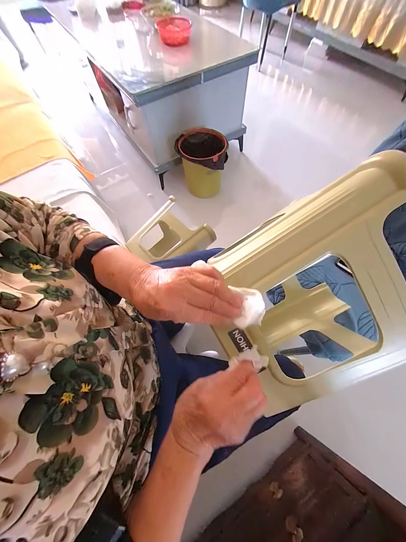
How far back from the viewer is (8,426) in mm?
129

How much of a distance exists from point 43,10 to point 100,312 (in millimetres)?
2456

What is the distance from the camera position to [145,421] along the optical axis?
284 millimetres

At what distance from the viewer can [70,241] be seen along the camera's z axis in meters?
0.286

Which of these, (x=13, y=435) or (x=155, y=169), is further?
(x=155, y=169)

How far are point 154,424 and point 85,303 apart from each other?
0.731 feet

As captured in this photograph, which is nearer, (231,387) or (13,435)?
(13,435)

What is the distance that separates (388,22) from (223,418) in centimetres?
288.1

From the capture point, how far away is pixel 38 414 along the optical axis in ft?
0.465

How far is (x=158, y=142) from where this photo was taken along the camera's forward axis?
1.167 metres

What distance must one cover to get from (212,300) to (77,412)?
0.154 meters

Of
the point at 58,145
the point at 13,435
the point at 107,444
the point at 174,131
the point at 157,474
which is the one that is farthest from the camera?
the point at 174,131

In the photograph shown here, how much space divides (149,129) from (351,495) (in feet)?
5.225

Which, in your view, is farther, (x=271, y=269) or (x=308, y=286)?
(x=308, y=286)

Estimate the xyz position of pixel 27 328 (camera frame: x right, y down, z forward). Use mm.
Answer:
(-133, 45, 150)

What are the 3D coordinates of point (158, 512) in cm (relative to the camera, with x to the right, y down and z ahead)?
(-4.3, 24.4, 19.1)

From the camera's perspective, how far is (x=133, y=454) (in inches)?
10.33

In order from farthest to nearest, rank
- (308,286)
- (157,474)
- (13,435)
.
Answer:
(308,286)
(157,474)
(13,435)

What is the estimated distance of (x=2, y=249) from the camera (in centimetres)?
19.3

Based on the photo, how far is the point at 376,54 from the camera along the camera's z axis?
66.60 inches

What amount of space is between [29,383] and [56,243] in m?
0.206

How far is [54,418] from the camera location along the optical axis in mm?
151

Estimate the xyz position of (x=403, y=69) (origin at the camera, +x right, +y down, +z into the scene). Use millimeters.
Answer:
(1714, -1701, 1623)
